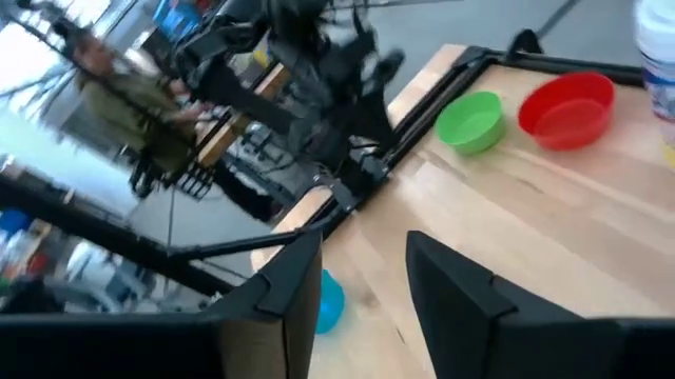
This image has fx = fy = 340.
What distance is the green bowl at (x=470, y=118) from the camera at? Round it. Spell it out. two feet
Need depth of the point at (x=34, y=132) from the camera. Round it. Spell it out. thirteen feet
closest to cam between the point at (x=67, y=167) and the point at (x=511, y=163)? the point at (x=511, y=163)
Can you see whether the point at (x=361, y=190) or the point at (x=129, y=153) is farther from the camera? the point at (x=129, y=153)
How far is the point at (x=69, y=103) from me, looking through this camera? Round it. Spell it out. fourteen feet
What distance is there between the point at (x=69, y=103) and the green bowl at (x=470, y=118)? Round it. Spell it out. seventeen feet
